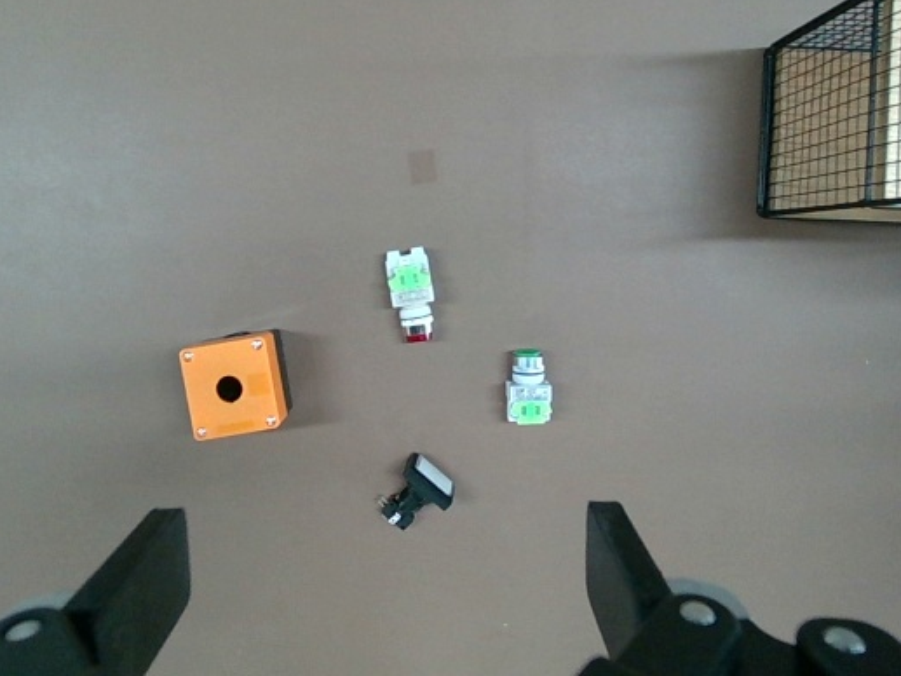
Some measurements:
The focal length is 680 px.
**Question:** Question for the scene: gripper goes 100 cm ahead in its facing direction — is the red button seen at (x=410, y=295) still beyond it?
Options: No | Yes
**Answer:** No

